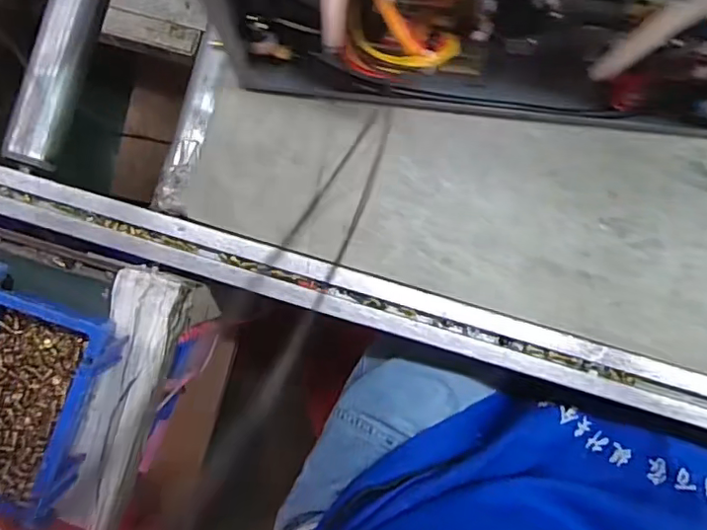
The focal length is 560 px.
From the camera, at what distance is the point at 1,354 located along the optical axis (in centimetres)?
39.3

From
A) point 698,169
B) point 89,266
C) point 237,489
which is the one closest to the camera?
point 89,266

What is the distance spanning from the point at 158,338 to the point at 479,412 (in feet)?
1.031

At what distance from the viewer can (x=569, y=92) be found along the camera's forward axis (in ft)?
1.546

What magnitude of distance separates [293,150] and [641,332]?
31.5 centimetres

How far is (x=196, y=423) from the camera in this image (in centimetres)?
79.1

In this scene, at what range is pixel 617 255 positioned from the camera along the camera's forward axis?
477 mm

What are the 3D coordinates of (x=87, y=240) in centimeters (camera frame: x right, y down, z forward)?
(-22.8, -2.1, 45.9)

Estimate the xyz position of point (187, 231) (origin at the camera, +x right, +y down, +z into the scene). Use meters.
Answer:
(-0.142, -0.029, 0.461)

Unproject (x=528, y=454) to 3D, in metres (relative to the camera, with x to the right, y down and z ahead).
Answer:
(0.155, 0.169, 0.537)

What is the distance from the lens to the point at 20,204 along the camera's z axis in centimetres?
45.6

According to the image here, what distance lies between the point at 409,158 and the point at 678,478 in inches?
14.67

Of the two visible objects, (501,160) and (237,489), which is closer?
(501,160)

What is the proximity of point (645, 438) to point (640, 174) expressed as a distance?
248mm

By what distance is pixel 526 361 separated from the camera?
46.9cm

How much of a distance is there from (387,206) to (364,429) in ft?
0.753

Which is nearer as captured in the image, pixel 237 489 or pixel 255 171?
pixel 255 171

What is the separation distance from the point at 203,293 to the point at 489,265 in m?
0.248

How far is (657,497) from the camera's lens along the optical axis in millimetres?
541

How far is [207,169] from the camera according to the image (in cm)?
45.7

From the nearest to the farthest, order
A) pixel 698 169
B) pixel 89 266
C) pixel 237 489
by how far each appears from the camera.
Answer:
pixel 89 266 < pixel 698 169 < pixel 237 489

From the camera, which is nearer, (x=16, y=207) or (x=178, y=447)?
(x=16, y=207)

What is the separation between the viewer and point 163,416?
2.395 feet
